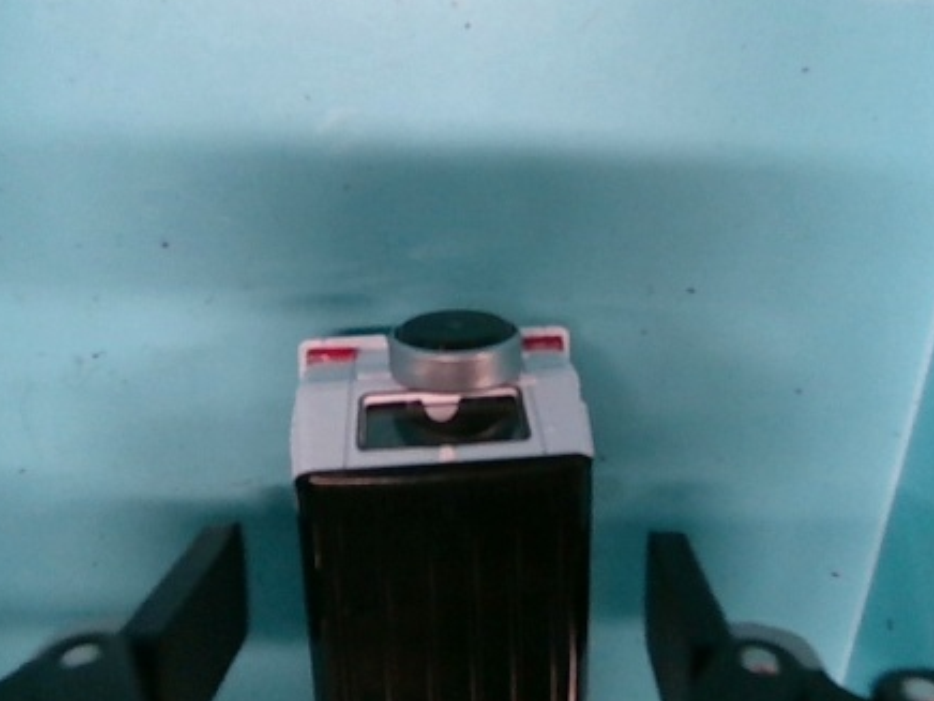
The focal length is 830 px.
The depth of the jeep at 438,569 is 4.9 inches.
